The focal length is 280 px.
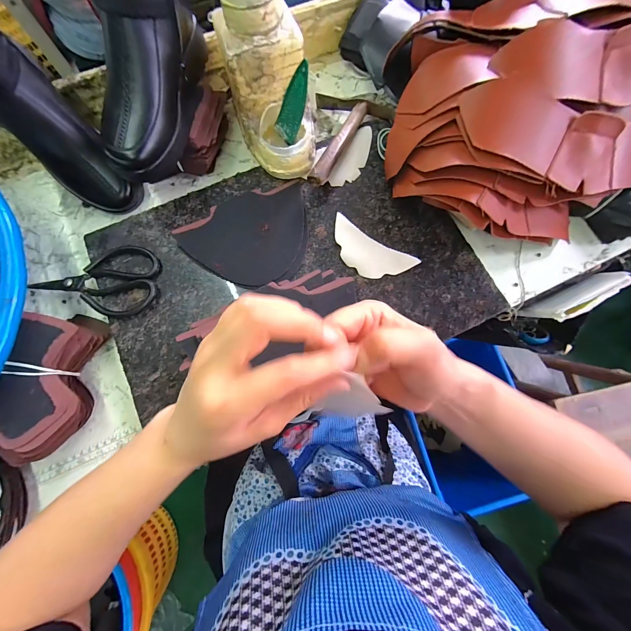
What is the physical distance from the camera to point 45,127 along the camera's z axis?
0.343 m

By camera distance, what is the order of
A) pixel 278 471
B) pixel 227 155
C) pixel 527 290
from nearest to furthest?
pixel 278 471 → pixel 527 290 → pixel 227 155

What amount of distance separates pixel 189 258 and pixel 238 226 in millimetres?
82

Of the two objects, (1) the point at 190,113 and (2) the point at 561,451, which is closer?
(2) the point at 561,451

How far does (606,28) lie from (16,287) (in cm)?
70.3

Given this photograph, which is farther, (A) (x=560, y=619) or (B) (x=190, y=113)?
(B) (x=190, y=113)

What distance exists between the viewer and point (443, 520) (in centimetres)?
29.6

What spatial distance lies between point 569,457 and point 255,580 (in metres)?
0.273

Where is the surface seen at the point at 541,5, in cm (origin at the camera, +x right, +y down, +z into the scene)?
(26.4, -36.2, 33.0)

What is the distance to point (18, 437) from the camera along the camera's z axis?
30.1 cm

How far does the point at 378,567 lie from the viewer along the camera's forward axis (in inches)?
7.68

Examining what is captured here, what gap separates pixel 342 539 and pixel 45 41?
1836mm

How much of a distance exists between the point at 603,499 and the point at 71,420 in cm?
52.4

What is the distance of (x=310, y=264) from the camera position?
0.399 m

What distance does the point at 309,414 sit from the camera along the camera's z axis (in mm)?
346

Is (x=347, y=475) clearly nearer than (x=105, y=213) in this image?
Yes

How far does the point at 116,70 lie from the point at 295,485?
544 mm

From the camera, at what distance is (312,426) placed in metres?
0.465

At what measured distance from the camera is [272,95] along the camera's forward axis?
0.393 m

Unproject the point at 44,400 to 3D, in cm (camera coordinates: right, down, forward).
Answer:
(-30.4, 9.5, 31.7)

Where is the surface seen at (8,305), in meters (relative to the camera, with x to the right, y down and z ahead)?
(-0.336, -0.011, 0.309)

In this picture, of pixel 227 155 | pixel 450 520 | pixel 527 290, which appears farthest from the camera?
pixel 227 155

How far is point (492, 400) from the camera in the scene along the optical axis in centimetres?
21.8
